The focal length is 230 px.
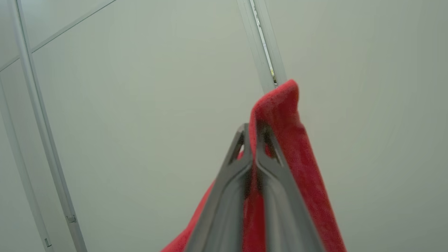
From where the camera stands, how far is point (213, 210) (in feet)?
0.22

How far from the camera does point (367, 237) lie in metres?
0.59

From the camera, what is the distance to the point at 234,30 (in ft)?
2.13

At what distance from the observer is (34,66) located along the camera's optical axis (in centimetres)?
99.8

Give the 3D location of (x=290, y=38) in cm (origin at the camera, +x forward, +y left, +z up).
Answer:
(60.0, -18.0, 23.4)

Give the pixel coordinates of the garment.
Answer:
(284,130)

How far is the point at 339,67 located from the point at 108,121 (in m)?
0.78

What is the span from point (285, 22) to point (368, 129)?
0.35 metres

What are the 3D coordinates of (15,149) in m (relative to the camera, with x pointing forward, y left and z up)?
(0.960, 0.798, -0.088)

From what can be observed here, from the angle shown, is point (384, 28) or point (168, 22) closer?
point (384, 28)

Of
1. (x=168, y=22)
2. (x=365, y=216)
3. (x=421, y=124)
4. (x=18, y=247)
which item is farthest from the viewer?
(x=18, y=247)

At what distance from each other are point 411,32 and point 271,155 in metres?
0.62

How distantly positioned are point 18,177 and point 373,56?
4.133 feet

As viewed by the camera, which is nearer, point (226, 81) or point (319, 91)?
point (319, 91)

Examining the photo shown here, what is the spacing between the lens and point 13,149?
37.66 inches

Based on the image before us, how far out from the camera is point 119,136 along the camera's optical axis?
2.842 feet

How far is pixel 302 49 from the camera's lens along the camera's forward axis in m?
0.59

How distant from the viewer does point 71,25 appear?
0.89m
